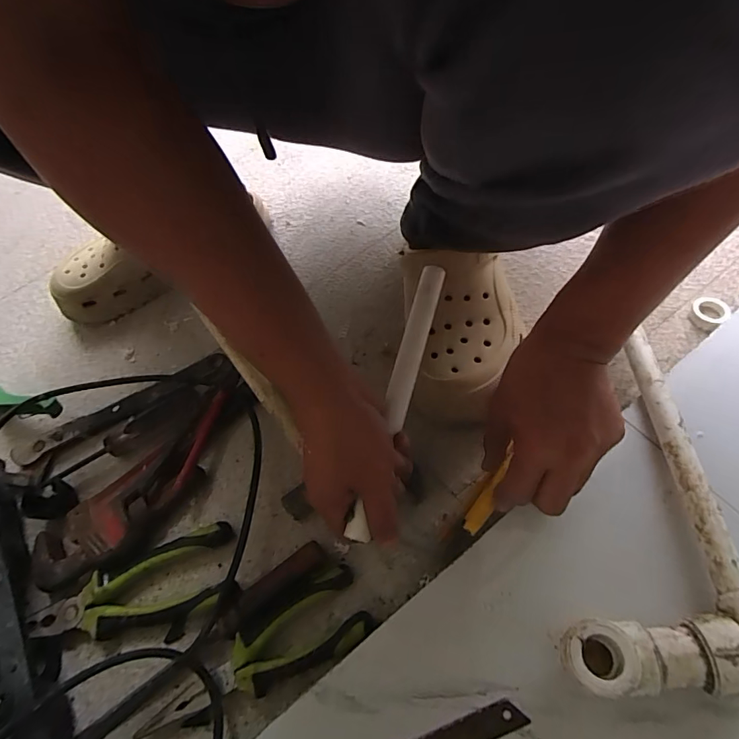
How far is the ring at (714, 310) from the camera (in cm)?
44.0
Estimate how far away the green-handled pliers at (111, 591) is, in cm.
38.2
